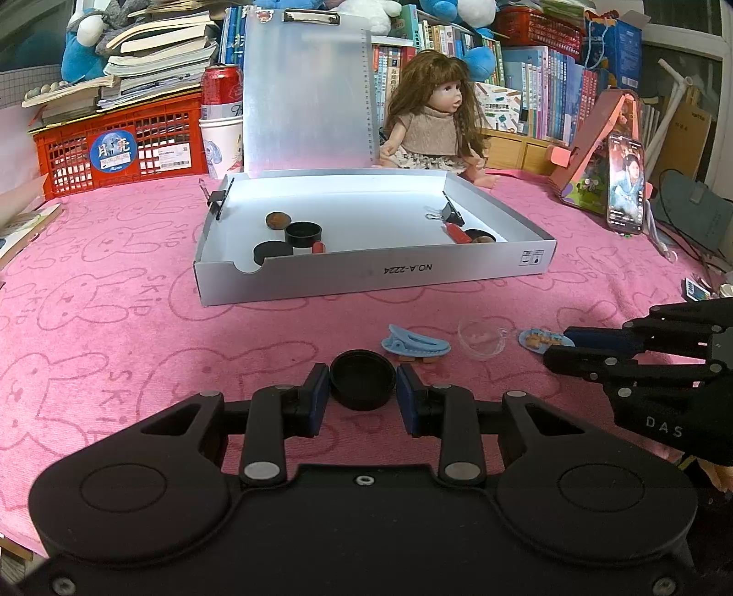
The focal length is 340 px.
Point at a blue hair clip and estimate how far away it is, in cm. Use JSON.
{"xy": [415, 345], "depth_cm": 18.8}
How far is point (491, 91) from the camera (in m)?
0.574
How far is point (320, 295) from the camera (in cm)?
23.9
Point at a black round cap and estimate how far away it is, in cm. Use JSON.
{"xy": [363, 384], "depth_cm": 16.1}
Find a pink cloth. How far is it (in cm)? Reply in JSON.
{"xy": [115, 330], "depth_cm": 18.8}
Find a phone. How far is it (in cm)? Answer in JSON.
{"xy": [626, 184], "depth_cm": 42.7}
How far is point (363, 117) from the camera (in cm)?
52.3
